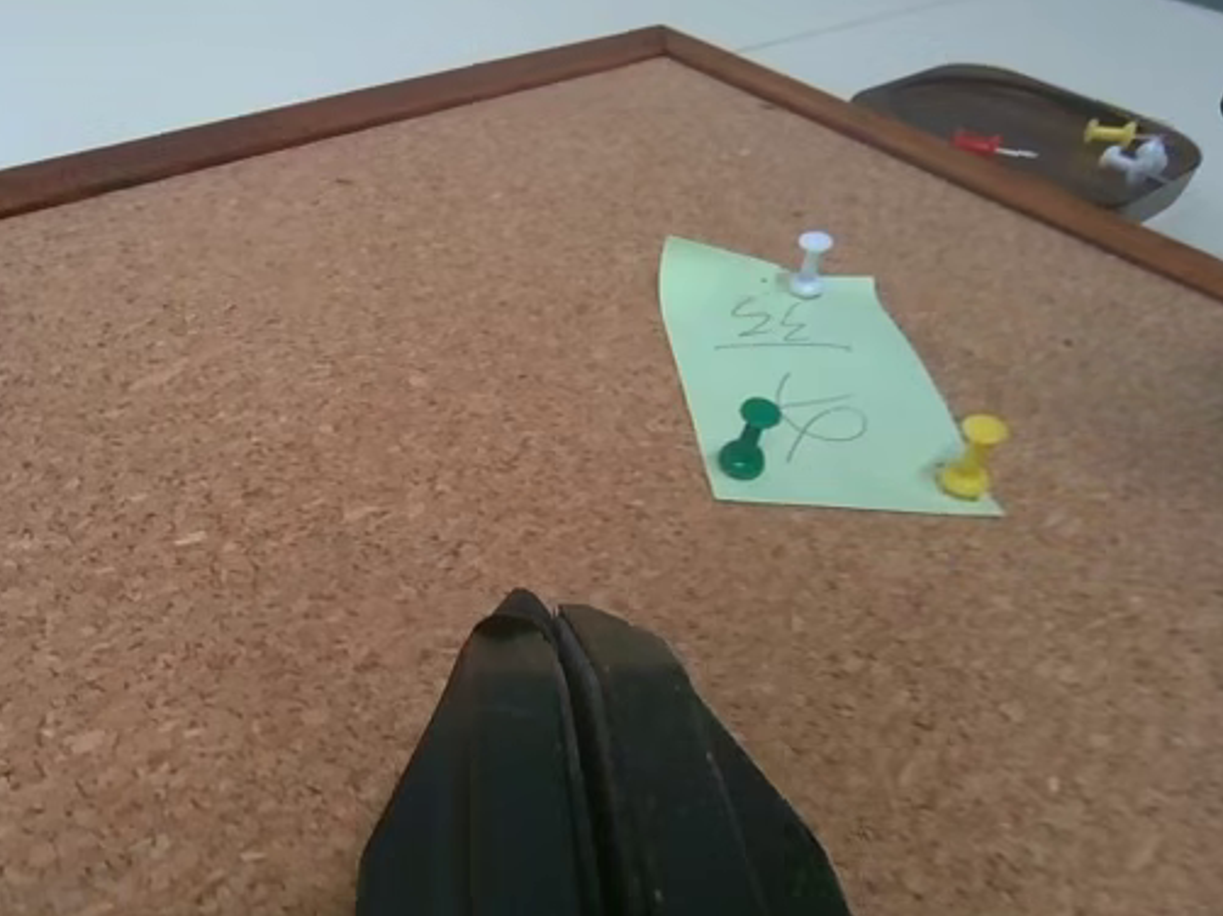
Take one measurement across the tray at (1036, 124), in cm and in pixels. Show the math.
Real size ≈ 8.8 cm
Edge pixels: (916, 73), (1185, 188)
Size in the image = sqrt((1185 - 916)^2 + (188 - 73)^2) = 293 px
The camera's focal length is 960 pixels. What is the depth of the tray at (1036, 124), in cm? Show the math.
Depth = focal length * real size / size in the image = 960 * 8.8 / 293 = 28.8 cm
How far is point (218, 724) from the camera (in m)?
0.122
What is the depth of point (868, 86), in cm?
33.3
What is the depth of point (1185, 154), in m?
0.281
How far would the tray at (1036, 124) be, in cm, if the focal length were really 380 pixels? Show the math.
Depth = focal length * real size / size in the image = 380 * 8.8 / 293 = 11.4 cm
